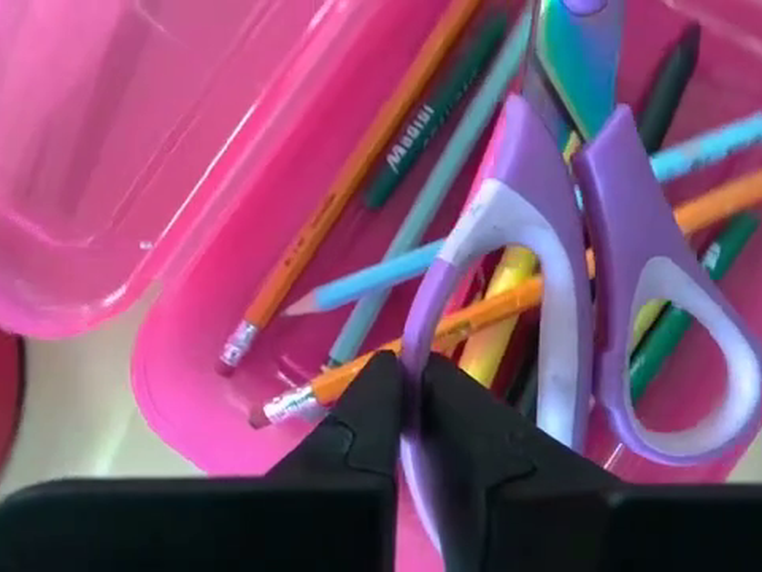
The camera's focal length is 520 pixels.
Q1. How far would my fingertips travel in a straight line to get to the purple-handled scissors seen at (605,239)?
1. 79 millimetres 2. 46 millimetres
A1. 2. 46 millimetres

